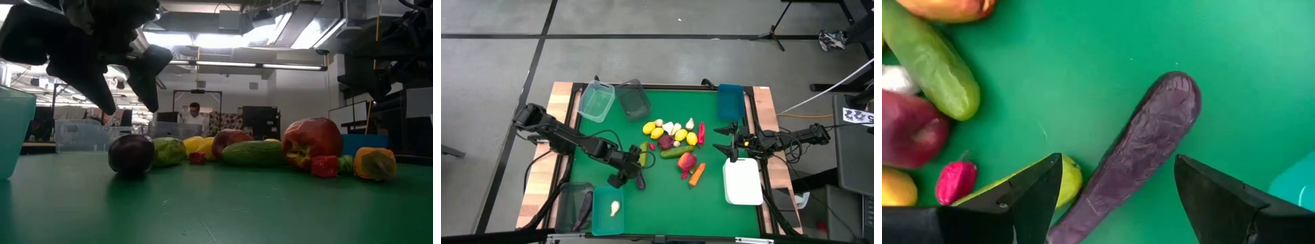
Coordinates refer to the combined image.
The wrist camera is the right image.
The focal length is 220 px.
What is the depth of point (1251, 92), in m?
0.173
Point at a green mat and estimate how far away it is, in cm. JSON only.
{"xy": [1085, 61], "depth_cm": 20.0}
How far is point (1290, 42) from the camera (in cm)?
17.6
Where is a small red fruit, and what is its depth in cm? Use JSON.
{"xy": [955, 182], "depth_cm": 18.2}
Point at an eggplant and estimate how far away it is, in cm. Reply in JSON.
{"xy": [1142, 152], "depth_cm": 14.8}
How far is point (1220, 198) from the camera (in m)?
0.072
